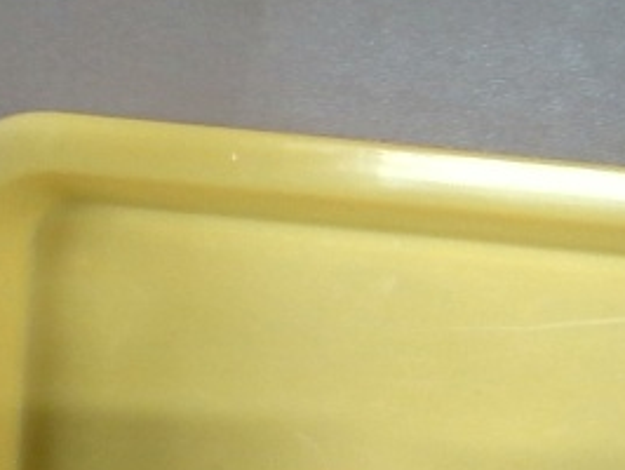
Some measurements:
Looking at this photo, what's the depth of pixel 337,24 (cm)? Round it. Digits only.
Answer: 25
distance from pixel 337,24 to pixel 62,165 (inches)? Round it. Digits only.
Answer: 3
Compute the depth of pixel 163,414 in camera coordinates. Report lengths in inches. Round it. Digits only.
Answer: 10
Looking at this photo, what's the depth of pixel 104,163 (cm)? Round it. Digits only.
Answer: 22
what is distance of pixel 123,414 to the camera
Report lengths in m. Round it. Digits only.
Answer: 0.25
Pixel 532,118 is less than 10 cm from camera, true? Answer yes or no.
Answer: No
